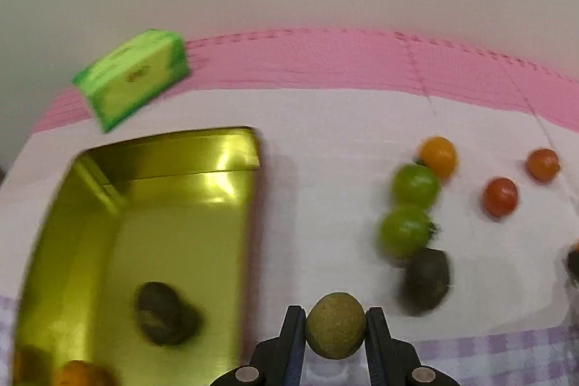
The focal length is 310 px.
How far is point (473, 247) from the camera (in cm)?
21.0
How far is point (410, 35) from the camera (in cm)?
36.1
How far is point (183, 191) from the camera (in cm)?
22.7
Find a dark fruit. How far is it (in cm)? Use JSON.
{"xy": [164, 314], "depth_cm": 15.5}
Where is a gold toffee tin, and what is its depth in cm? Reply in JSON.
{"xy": [226, 241], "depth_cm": 20.7}
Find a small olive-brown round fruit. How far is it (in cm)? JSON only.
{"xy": [335, 331], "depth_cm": 11.0}
